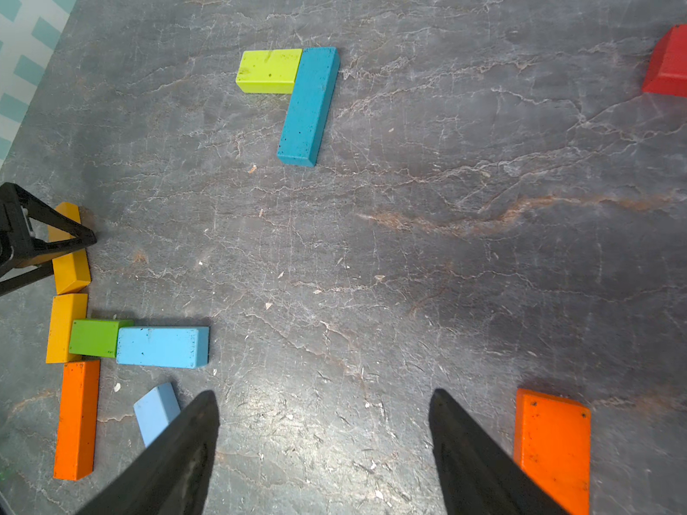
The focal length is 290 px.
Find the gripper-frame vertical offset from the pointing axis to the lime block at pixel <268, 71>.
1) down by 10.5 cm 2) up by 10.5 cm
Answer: 2
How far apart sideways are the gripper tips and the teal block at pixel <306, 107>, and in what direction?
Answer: Left by 1.6 cm
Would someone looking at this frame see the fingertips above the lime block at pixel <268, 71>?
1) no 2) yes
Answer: 1
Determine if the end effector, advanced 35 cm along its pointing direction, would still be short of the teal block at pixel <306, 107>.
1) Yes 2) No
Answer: 2
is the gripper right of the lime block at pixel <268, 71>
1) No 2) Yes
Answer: 2
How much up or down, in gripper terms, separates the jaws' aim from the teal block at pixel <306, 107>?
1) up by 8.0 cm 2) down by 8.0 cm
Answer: 1
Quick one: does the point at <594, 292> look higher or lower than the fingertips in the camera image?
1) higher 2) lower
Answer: 1
